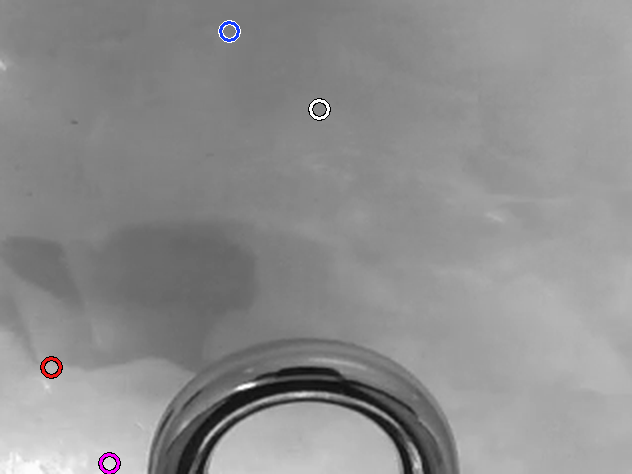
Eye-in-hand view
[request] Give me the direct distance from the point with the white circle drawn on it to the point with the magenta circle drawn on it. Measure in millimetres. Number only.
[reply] 69
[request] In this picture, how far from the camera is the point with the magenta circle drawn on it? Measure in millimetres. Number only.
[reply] 132
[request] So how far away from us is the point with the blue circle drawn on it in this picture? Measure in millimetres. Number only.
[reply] 120
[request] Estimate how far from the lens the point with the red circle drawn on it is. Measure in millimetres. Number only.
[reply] 126
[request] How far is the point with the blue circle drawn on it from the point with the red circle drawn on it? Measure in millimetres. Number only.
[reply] 60
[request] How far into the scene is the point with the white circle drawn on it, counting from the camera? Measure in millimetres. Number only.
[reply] 127
